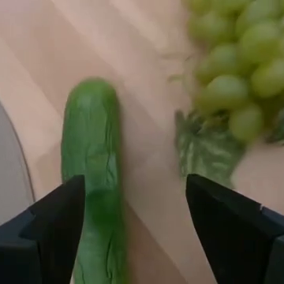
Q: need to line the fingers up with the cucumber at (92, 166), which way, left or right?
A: left
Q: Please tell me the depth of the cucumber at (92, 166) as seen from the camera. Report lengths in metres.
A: 0.14
